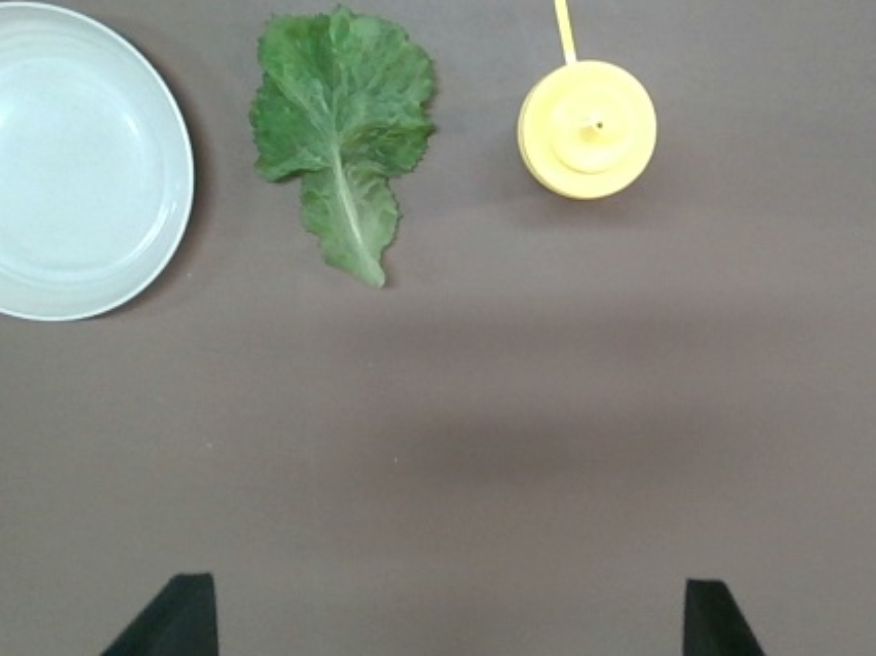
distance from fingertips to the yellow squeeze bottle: 23.9 cm
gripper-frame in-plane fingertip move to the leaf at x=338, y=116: left by 9.5 cm, then up by 14.2 cm
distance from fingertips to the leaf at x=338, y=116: 39.5 cm
